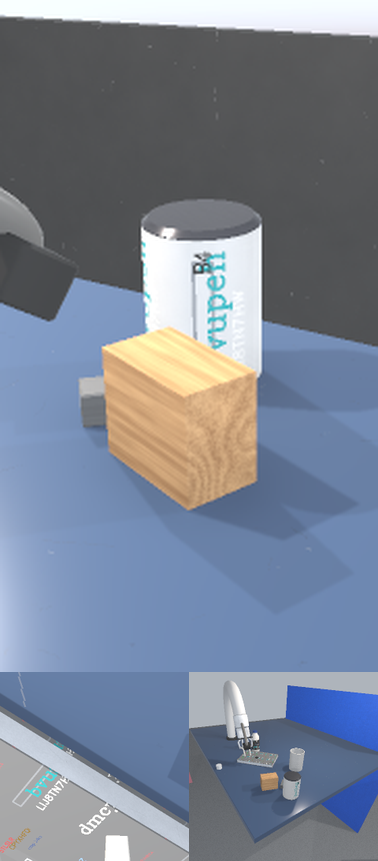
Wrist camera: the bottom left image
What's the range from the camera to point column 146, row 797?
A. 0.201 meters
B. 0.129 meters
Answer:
A. 0.201 meters
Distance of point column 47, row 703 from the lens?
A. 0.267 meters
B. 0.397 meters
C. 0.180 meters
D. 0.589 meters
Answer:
C. 0.180 meters
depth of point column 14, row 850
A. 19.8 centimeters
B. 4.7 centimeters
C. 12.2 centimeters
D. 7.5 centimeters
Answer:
A. 19.8 centimeters
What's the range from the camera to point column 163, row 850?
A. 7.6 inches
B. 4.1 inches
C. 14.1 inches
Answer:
A. 7.6 inches
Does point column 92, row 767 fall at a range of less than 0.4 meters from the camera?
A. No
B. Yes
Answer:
B. Yes
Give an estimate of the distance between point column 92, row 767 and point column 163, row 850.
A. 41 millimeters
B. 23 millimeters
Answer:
A. 41 millimeters
